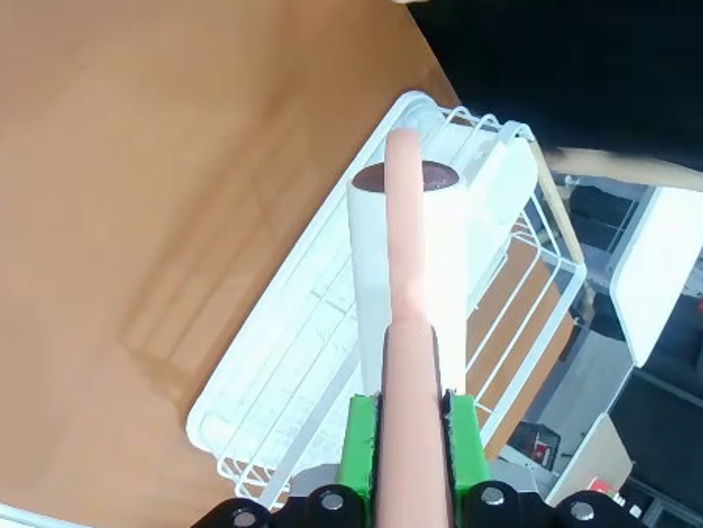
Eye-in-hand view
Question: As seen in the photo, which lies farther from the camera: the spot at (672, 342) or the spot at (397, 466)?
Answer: spot at (672, 342)

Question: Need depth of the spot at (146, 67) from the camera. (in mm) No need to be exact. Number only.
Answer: 384

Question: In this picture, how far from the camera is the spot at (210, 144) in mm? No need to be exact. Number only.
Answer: 443

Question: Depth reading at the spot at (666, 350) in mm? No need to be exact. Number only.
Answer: 2754

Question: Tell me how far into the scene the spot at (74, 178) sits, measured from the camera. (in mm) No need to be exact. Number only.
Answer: 376

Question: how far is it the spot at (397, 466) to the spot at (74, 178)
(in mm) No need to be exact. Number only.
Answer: 353

